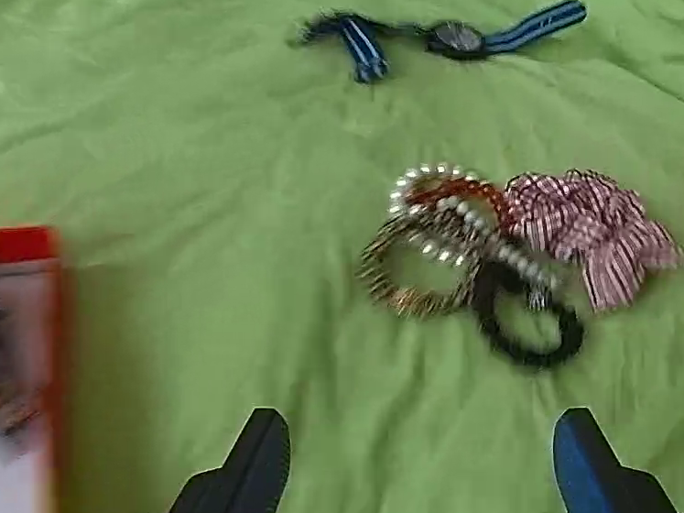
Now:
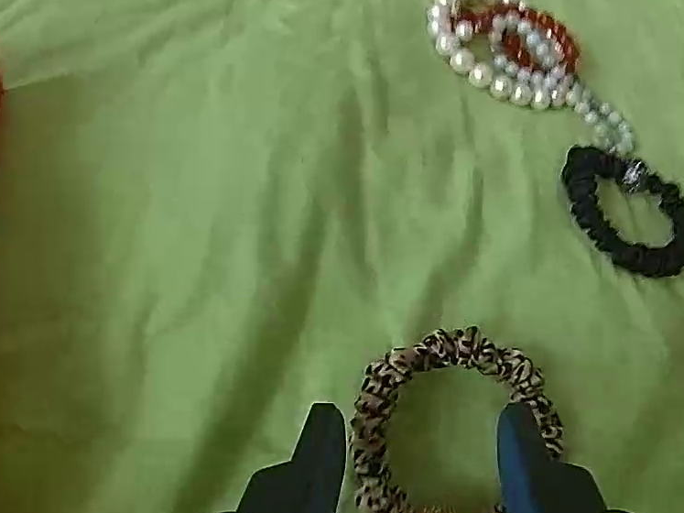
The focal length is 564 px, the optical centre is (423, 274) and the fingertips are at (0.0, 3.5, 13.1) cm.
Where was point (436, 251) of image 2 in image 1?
[387, 395]
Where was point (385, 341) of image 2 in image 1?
[349, 460]
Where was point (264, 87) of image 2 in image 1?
[264, 279]
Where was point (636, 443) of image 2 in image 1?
out of view
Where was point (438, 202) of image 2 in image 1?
[389, 360]
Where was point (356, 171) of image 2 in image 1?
[330, 343]
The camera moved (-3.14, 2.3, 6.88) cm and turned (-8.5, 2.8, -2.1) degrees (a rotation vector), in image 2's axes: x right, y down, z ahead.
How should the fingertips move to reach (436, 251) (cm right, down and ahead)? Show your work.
In image 1: (387, 395)
Lens distortion: small
Without the rotation = (387, 395) rotated by (8.5, -2.8, 2.1) degrees = (357, 308)
Disparity in x = 357 − 436 = -79 px
Pixels from centre = 357 − 423 = -66 px
Depth = (focal length × move right − pixels from centre × move ahead) ÷ disparity = (564 × (-3.14) − (-66) × 6.88) ÷ (-79) = (-1770.96 − (-454.08)) ÷ (-79) = -1316.88 ÷ (-79) = 16.7 cm
Right of the camera = (x − centre x) × depth ÷ focal length = (436 − 423) × 16.7 ÷ 564 = 0.4 cm
Down from the camera = (y − centre y) × depth ÷ focal length = (251 − 274) × 16.7 ÷ 564 = -0.7 cm
From the fingertips = (right, down, depth) − fingertips = (0.4, -0.7, 16.7) − (0.0, 3.5, 13.1) = (0.4, -4.2, 3.6) cm
Would closing now pinch that exact spot? no
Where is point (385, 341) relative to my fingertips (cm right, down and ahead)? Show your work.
In image 1: (349, 460)
Lens distortion: small
Without the rotation = (349, 460) rotated by (8.5, -2.8, 2.1) degrees = (319, 369)
Disparity in x = 319 − 385 = -66 px
Pixels from centre = 319 − 423 = -104 px
Depth = (focal length × move right − pixels from centre × move ahead) ÷ disparity = (564 × (-3.14) − (-104) × 6.88) ÷ (-66) = (-1770.96 − (-715.52)) ÷ (-66) = -1055.44 ÷ (-66) = 16.0 cm
Right of the camera = (x − centre x) × depth ÷ focal length = (385 − 423) × 16.0 ÷ 564 = -1.1 cm
Down from the camera = (y − centre y) × depth ÷ focal length = (341 − 274) × 16.0 ÷ 564 = 1.9 cm
From the fingertips = (right, down, depth) − fingertips = (-1.1, 1.9, 16.0) − (0.0, 3.5, 13.1) = (-1.1, -1.6, 2.9) cm
Would closing now pinch that exact spot? no
